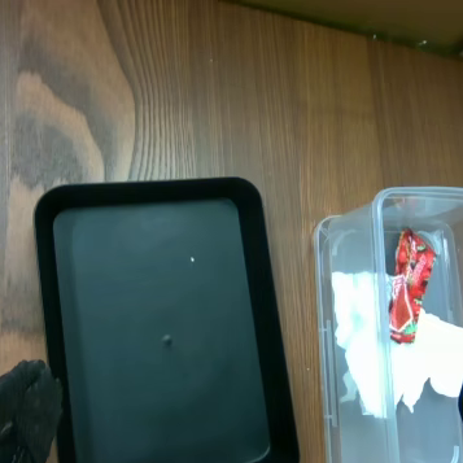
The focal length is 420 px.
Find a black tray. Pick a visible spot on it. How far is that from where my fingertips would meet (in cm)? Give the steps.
Where the fingertips would meet: pixel (255, 382), depth ≈ 9.5 cm
Black tray: pixel (153, 260), depth ≈ 37.9 cm
Ahead = object depth − fingertip depth = 37.9 − 9.5 = 28.4 cm
Right of the fingertips ≈ -9.5 cm
Down from the fingertips ≈ -1.0 cm
Straight-line distance = √(ahead² + right² + down²) = √(28.4² + (-9.5)² + (-1.0)²) = 30.0 cm
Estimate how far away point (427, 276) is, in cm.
47.5
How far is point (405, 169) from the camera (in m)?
0.50
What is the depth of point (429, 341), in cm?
44.9
